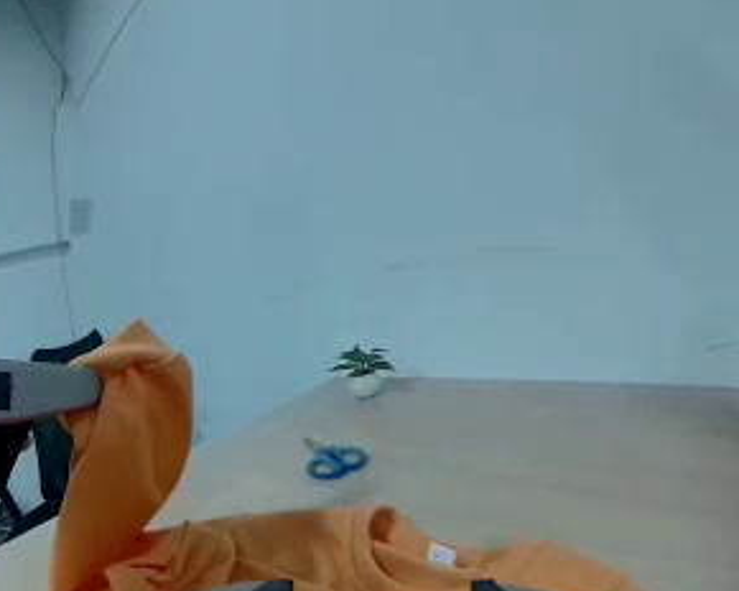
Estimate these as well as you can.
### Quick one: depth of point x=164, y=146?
114.1 centimeters

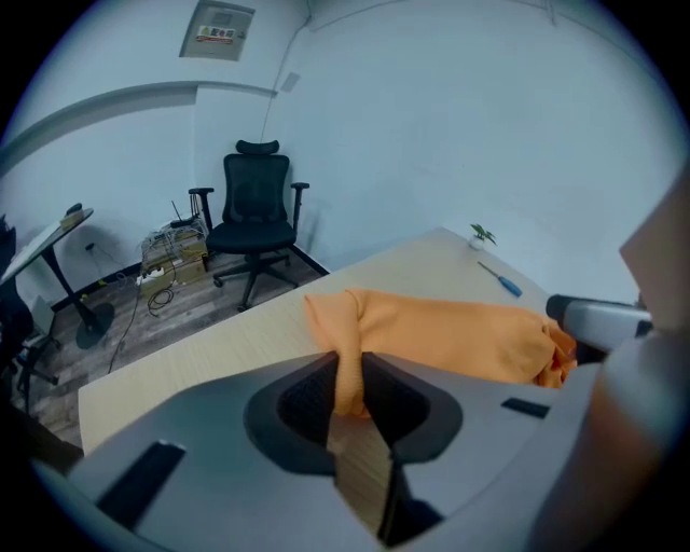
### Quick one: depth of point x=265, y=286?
112.7 centimeters

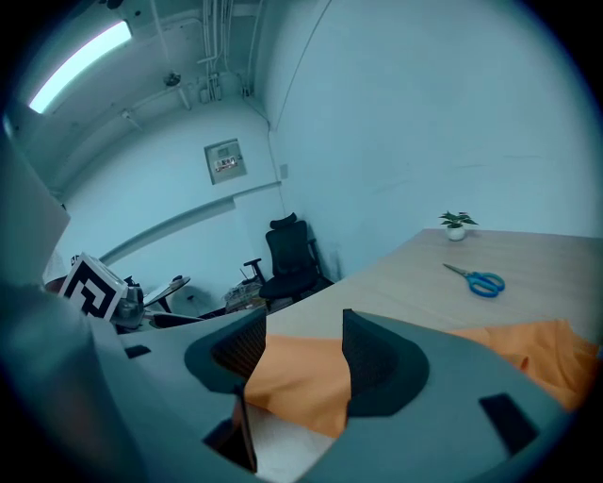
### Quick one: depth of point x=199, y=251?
157.6 centimeters

